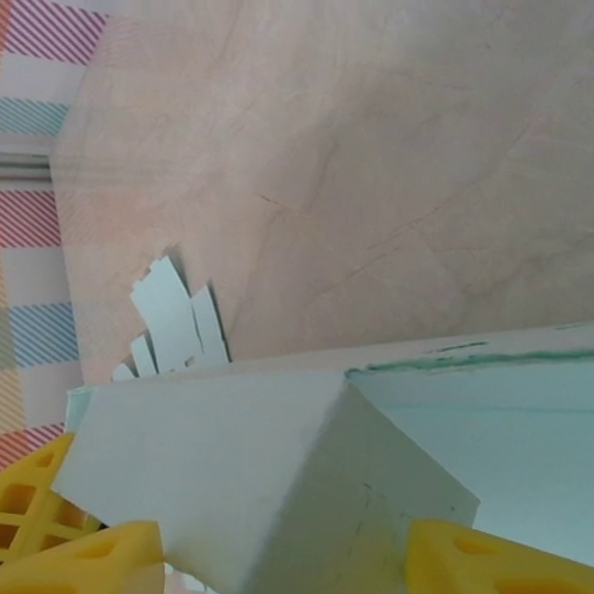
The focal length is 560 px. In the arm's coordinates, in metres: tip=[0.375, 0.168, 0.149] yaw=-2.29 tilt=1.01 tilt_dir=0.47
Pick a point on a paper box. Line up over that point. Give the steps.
Paper box: at (252, 479)
Where the gripper would land: (282, 548)
Error right in the image ≈ -0.002 m
Error up in the image ≈ 0.013 m
Image right, in the arm's axes = (cos(yaw), sin(yaw)) = (cos(-2.29), sin(-2.29)) = (-0.659, -0.752)
Image up, in the arm's axes = (-sin(yaw), cos(yaw)) = (0.752, -0.659)
Move = error right × image right + error up × image up = -0.002 × (-0.659, -0.752) + 0.013 × (0.752, -0.659) = (0.011, -0.007) m
New position = tip + move = (0.375, 0.168) + (0.011, -0.007) = (0.386, 0.161) m
Distance to move = √(0.011² + (-0.007)²) = 0.013 m
Lined up already (within 0.02 m)? 0.013 < 0.02, so yes
